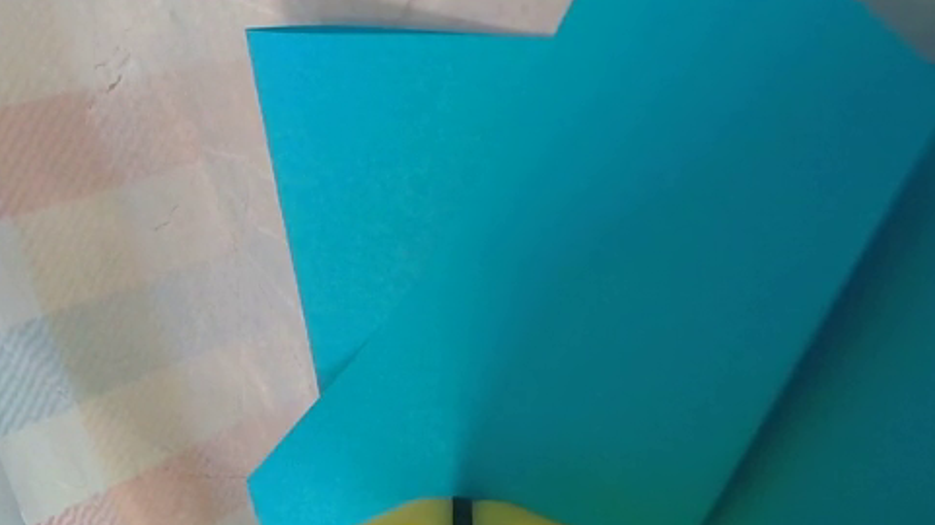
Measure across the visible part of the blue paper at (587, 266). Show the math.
True size ≈ 3.4 cm
Endpoints: (451, 186), (782, 382)
Size in the image = √((782 - 451)² + (382 - 186)²) = 385 px
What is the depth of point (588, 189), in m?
0.063
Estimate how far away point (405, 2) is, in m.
0.074
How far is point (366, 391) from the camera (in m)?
0.095
